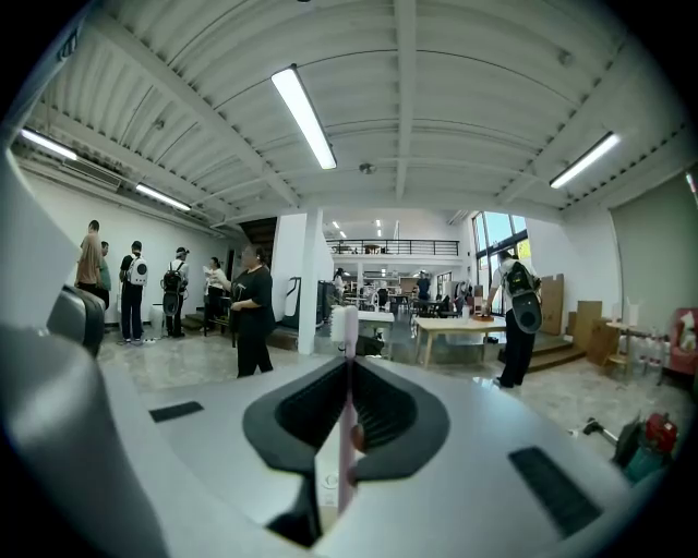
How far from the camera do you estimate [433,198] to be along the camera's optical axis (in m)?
1.834

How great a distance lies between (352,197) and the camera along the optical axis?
2051mm

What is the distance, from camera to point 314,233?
2.160m

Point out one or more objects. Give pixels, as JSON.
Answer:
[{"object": "toothbrush", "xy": [346, 332]}]

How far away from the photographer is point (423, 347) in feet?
5.866

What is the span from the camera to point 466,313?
150.3 cm

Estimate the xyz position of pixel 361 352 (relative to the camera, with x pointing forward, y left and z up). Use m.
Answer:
(1.342, -0.092, -0.634)

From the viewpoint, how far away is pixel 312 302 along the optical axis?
7.055 feet

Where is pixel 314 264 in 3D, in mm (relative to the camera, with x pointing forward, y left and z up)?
(2149, 481, 194)

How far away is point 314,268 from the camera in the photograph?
7.063ft

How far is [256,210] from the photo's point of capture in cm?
230.6
